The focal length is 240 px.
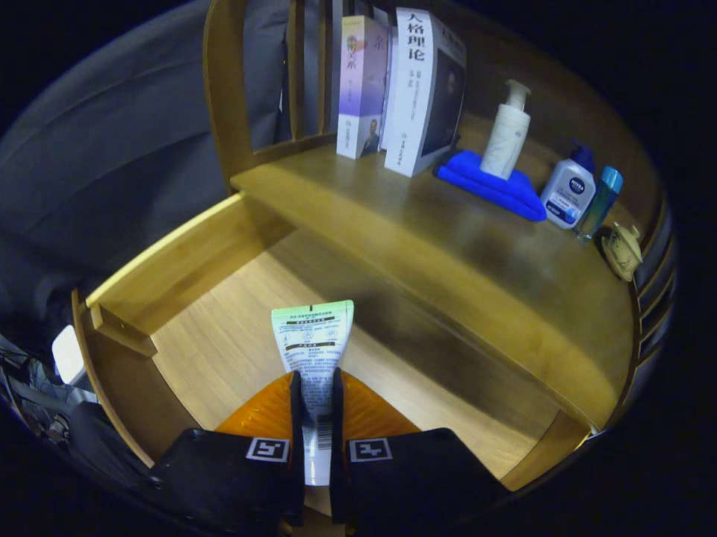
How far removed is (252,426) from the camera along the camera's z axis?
0.068 meters

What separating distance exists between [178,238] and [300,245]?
15.0 cm

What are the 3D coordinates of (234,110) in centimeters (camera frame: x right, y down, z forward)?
(-10.7, -17.4, 16.0)

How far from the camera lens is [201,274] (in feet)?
0.698

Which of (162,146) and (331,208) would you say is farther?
(162,146)

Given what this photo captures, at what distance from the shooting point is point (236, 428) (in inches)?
2.51

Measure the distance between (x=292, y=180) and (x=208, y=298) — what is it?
0.169 m

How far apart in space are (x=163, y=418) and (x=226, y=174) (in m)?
0.268

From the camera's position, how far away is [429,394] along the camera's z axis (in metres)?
0.196

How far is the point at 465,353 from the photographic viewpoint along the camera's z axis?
227mm

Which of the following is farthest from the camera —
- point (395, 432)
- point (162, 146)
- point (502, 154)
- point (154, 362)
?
point (162, 146)

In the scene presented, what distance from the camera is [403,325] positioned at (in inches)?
9.55

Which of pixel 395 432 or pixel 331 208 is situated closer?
pixel 395 432

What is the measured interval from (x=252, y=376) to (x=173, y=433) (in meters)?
0.100

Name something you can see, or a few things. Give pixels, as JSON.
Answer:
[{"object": "tube", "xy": [313, 351]}]

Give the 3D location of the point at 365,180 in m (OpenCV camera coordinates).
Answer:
(0.009, -0.099, 0.226)

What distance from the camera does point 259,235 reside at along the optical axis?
257mm

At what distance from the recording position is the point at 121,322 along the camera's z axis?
143mm
